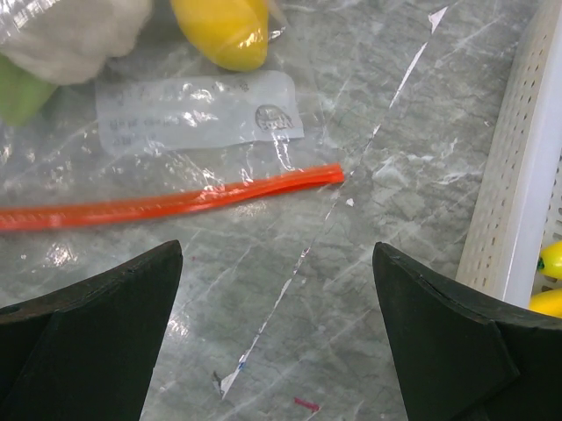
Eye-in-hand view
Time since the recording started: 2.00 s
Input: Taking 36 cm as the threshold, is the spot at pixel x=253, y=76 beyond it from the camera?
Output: no
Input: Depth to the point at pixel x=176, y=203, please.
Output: 22.4 cm
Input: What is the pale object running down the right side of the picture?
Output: It is a white container or basket with small holes in its side.
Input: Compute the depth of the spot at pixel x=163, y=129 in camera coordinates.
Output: 23.1 cm
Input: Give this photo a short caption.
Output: Gripper over a scuffed grey table
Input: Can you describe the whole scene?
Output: Two dark gripper fingers reach in from the bottom over a scuffed grey surface. At the upper left is a clear plastic bag with an orange-red strip along its edge and a yellow item and other things in or under it. On the right is a white perforated container with yellow items in it.
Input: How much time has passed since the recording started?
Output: 2.00 s
